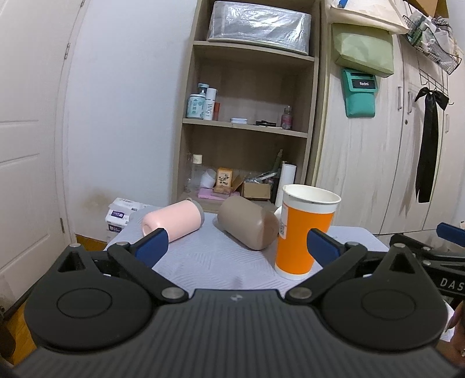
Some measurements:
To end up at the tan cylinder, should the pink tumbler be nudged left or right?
right
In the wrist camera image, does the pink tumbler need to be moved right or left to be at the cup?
right
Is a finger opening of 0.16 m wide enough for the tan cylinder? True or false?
true
